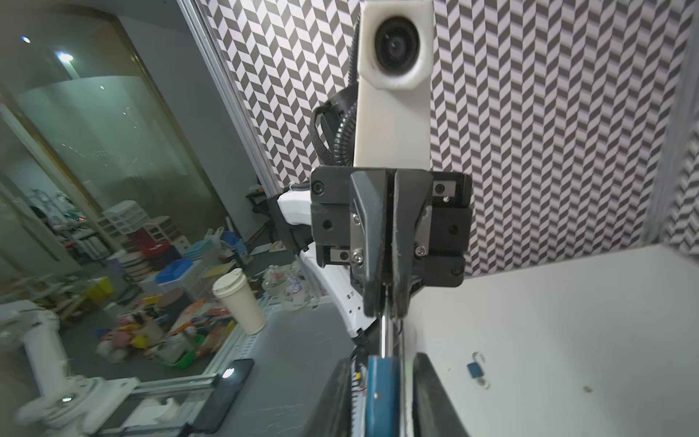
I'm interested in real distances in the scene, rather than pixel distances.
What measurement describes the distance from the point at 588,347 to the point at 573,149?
1.383ft

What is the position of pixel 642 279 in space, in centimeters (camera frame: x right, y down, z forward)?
(62.7, 10.4, 56.9)

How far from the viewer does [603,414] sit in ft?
1.27

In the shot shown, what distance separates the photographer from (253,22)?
52.6 centimetres

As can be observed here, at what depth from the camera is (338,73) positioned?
1.824 ft

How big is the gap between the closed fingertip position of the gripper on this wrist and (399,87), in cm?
12.3

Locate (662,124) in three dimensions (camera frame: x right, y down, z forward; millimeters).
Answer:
(651, -234, 552)

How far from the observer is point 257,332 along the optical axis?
763 mm

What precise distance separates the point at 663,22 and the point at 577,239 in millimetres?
462

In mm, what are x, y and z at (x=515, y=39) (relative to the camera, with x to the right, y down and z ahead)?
(287, -374, 503)

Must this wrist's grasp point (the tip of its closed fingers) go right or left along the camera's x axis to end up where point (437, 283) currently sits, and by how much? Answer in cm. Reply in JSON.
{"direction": "right", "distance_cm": 4.1}

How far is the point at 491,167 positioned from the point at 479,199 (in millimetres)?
84

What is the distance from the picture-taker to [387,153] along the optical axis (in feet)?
0.44

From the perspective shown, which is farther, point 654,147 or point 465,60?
point 654,147

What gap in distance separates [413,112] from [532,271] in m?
0.71

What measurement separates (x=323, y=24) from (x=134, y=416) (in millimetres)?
999

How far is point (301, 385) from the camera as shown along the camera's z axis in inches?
22.49

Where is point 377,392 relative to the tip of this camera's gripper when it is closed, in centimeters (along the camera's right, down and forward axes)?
(0.1, -0.6, -2.2)

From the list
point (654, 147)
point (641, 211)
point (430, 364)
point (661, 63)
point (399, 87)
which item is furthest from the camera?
point (641, 211)

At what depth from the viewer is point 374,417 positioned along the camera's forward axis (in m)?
0.07

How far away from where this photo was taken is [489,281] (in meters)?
0.69

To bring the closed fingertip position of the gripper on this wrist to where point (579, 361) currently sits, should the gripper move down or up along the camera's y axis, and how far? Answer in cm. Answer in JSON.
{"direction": "down", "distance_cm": 18.0}

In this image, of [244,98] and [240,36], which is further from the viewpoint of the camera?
[244,98]

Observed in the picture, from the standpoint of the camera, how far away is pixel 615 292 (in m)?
0.56

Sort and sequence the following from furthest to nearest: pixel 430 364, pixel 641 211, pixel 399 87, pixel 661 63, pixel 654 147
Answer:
pixel 641 211 → pixel 654 147 → pixel 661 63 → pixel 399 87 → pixel 430 364

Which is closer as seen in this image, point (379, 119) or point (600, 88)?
point (379, 119)

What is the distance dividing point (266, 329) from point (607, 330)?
0.87 meters
